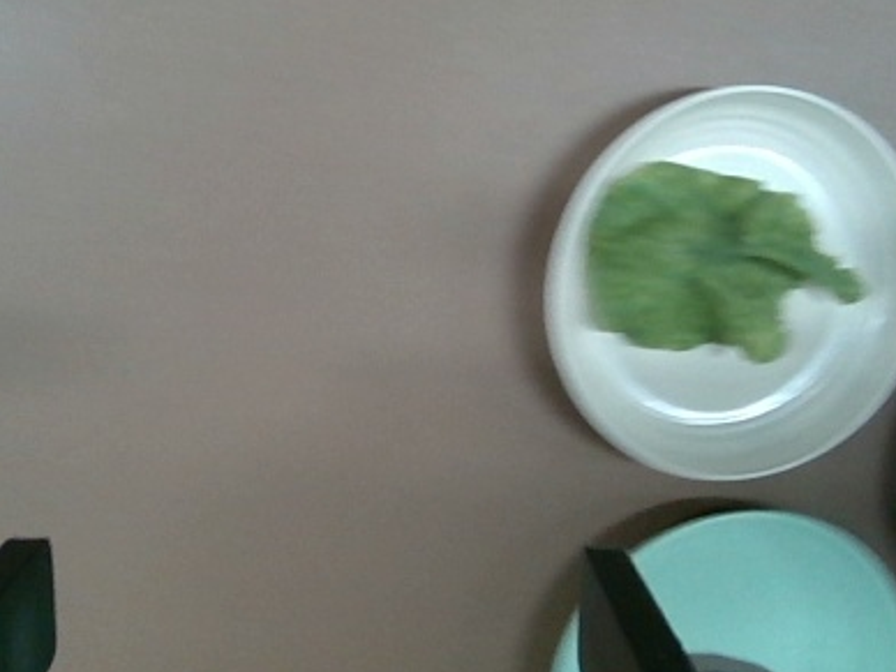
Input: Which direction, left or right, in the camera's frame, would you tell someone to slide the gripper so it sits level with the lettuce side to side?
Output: Right.
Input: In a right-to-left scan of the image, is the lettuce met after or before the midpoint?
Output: Before.
